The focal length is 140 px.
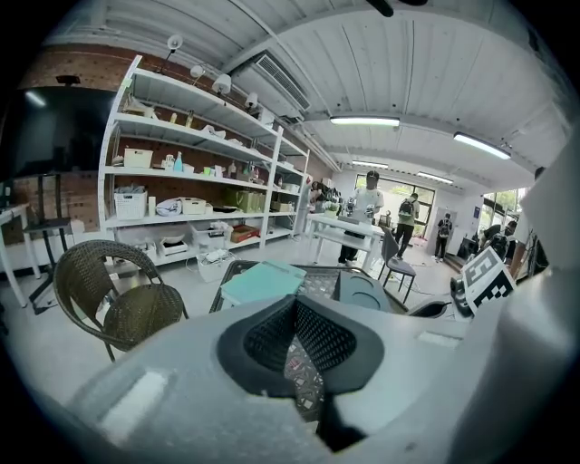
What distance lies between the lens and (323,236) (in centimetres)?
159.6

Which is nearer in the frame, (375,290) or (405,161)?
(375,290)

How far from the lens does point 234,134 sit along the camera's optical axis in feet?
6.008

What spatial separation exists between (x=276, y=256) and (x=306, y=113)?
3.062 metres

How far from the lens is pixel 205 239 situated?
1.307 metres

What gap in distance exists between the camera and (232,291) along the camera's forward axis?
317mm

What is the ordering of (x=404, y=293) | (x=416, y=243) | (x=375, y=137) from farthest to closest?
1. (x=416, y=243)
2. (x=375, y=137)
3. (x=404, y=293)

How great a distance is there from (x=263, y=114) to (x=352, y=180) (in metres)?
4.877

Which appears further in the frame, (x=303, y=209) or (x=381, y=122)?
(x=303, y=209)

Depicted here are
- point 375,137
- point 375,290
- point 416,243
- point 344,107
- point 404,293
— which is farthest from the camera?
point 416,243

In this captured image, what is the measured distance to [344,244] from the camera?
4.715 feet

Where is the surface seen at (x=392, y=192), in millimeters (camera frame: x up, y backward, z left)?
(1550, -4901, -4261)

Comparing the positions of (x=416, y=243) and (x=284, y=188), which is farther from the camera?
(x=416, y=243)

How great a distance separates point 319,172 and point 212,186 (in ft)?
12.758

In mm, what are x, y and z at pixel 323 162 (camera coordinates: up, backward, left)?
(2501, -4767, -1181)

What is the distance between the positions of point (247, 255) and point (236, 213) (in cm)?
64.4

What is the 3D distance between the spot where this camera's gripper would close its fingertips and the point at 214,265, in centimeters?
134.5

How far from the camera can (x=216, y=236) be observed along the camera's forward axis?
53.06 inches

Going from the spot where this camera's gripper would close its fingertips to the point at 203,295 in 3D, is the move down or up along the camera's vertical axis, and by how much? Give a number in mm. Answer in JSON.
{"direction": "down", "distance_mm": 544}

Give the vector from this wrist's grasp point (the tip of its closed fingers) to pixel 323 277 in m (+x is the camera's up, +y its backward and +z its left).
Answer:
(-0.152, -0.443, -0.129)

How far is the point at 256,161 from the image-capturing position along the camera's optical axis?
2.131 m

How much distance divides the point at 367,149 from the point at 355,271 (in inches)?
171.73

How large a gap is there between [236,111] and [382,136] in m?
3.265

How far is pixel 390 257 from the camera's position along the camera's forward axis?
1286 millimetres

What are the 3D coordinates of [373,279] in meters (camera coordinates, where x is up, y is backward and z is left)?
(-0.184, -0.442, -0.301)

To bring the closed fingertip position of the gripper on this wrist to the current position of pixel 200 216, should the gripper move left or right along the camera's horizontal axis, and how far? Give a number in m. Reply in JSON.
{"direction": "left", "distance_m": 0.967}

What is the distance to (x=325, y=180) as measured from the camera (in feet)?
16.430
